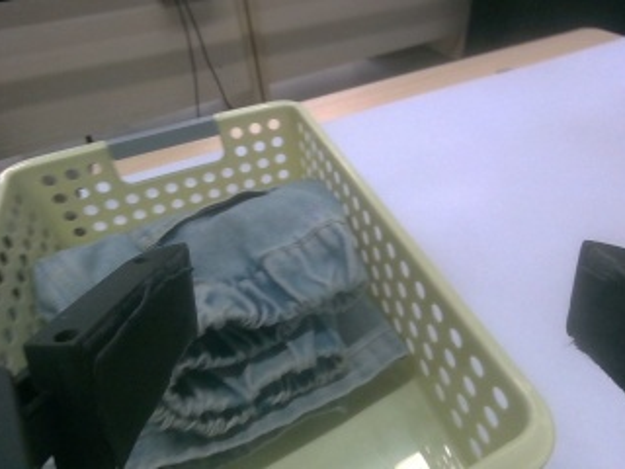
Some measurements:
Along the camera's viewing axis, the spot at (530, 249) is 0.308 m out.
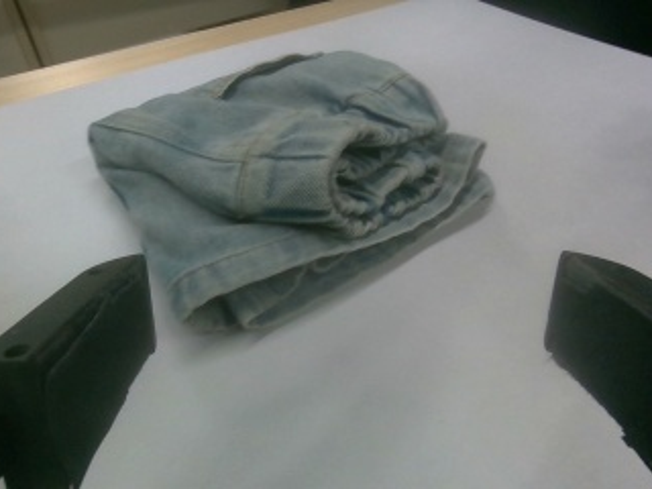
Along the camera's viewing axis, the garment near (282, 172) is 0.195 m out.
